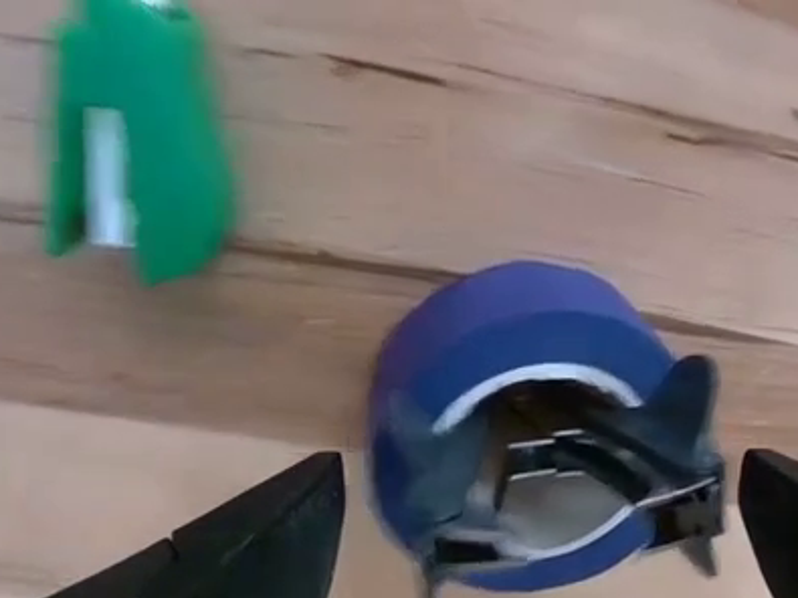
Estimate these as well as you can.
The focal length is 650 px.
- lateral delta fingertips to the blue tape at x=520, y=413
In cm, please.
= left by 0.6
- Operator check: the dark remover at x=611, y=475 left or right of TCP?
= right
